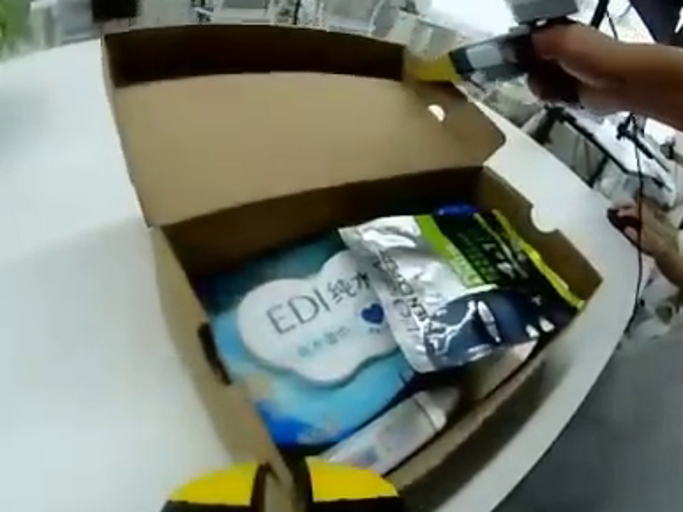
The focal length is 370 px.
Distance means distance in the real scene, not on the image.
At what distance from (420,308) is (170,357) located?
15.7 centimetres

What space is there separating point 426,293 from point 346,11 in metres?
3.24

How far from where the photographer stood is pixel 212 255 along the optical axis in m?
0.20

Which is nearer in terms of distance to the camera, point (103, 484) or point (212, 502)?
point (212, 502)

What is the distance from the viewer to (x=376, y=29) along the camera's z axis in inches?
122.67

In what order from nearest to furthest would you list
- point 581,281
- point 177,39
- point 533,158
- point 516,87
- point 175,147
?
point 175,147 < point 177,39 < point 581,281 < point 533,158 < point 516,87

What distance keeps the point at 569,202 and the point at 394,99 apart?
47.3cm

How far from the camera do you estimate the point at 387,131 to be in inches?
11.42

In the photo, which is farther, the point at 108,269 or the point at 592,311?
the point at 592,311

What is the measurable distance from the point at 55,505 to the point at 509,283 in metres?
0.32

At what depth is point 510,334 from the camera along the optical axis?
0.21 metres

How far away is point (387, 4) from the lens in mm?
3028

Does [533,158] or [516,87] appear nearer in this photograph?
[533,158]

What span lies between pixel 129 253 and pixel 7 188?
0.20 m

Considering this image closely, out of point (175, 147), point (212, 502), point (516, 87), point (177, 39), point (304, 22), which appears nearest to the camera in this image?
point (212, 502)

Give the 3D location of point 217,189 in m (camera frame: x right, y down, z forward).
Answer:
(-0.065, -0.037, 0.191)

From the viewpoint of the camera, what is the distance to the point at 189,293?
0.457ft

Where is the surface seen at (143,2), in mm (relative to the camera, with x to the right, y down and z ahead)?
(-1391, -2028, 2085)

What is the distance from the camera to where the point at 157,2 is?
2.15 m

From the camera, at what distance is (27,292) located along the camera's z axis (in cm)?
20.6

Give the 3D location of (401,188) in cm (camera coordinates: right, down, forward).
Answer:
(4.6, -5.1, 27.5)

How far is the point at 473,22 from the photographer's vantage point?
4206 mm

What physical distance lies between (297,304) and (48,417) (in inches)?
6.75
